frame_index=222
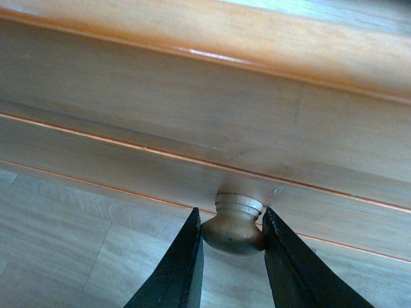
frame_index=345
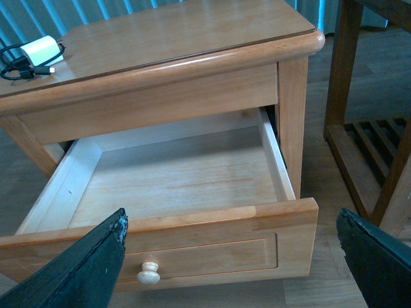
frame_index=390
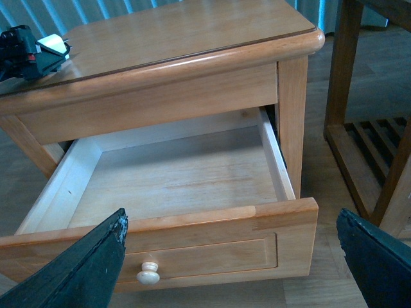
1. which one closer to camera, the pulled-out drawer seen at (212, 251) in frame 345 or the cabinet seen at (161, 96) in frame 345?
pulled-out drawer
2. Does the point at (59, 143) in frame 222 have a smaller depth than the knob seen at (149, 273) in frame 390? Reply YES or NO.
YES
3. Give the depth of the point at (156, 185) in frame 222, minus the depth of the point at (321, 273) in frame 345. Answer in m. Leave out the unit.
-0.452
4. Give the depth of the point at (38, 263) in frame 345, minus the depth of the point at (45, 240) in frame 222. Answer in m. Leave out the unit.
-0.103
